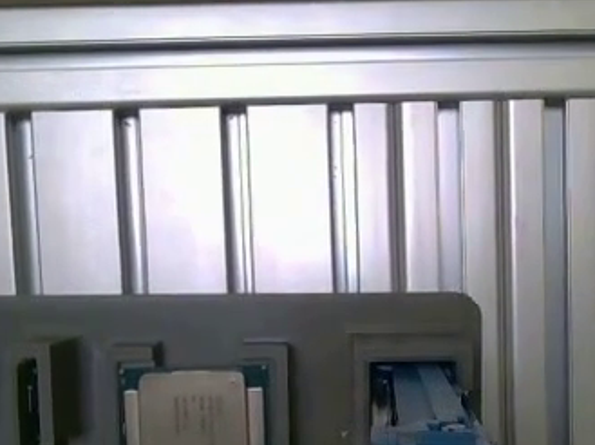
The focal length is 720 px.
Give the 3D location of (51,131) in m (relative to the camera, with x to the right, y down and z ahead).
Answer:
(-0.089, -0.033, 0.278)

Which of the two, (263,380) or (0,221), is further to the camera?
(0,221)

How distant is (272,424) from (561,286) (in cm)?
12.0

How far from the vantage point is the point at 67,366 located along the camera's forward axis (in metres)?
0.259

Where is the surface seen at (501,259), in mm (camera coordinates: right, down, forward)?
(77, 14, 263)

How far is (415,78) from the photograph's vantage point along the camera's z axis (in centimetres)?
26.9

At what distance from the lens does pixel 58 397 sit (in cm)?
25.2

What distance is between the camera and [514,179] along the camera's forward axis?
264mm

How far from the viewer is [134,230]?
276mm

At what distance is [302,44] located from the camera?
274 mm

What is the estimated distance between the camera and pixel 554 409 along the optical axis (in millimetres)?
259

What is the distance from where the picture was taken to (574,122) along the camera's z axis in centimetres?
26.4

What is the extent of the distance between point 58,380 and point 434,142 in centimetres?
15.9

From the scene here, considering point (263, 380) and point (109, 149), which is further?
point (109, 149)

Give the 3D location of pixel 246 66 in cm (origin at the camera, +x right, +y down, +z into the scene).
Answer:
(-1.8, -5.7, 27.4)

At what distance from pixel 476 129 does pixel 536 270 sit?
0.057 meters

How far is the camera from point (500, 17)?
0.267 meters

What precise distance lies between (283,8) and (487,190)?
10.0 centimetres

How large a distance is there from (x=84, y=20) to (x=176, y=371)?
0.132m

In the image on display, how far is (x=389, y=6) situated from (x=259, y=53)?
0.051m

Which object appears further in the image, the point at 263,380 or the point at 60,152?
the point at 60,152
